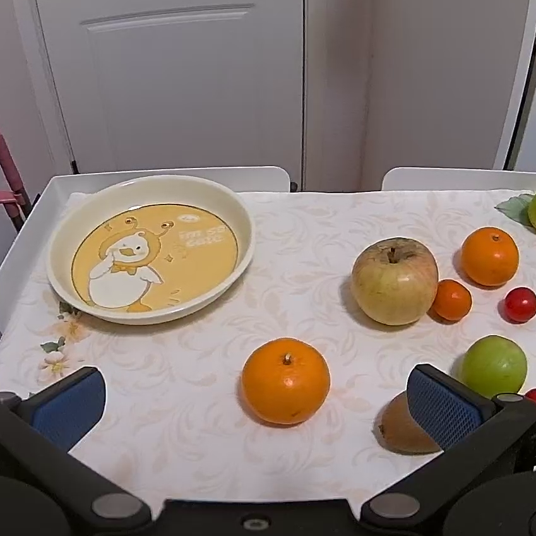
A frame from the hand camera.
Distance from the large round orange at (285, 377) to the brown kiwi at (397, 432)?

about 3.3 in

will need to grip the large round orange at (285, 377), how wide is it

about 2.3 in

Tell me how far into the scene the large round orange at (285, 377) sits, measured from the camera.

about 11.6 in

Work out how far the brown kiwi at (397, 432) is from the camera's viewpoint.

about 11.3 in

